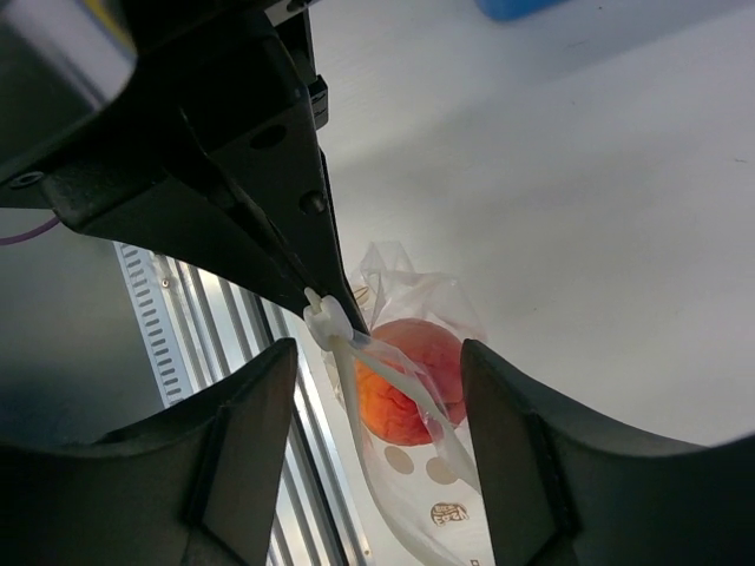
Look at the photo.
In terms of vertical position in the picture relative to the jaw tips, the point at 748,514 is further down.
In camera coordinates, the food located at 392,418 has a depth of 22 cm.
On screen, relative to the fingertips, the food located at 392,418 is lower.
